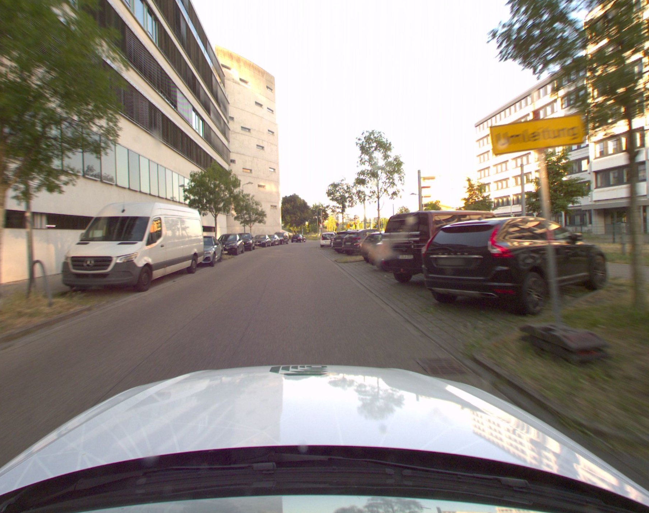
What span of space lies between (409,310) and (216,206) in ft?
55.2

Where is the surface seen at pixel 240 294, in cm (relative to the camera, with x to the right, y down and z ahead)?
(-216, 94, 871)

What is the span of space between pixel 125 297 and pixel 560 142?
8.82m

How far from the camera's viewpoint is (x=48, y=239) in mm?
12152

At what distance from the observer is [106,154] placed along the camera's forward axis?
284 inches

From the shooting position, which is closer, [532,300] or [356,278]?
[532,300]

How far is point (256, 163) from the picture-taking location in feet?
177

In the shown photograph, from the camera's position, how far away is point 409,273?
1065cm

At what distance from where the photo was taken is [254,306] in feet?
24.3

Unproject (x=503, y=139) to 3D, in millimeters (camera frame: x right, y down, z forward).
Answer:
(2026, -1326, 4135)

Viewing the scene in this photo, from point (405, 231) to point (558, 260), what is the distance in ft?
10.9

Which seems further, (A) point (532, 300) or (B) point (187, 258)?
(B) point (187, 258)

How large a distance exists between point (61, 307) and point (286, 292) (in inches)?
189

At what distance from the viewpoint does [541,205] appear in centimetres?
3244

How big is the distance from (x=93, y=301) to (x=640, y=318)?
976 cm

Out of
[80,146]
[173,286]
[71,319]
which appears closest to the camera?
[71,319]

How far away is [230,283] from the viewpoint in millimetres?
10648

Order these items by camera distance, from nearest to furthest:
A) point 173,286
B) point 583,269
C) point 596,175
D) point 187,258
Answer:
point 583,269, point 173,286, point 187,258, point 596,175

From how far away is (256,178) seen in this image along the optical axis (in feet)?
177

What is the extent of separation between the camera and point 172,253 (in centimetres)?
1103

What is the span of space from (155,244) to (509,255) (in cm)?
871

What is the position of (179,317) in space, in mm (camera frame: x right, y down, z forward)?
(-2702, 1098, 6319)

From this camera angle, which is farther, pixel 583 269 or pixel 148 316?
pixel 583 269
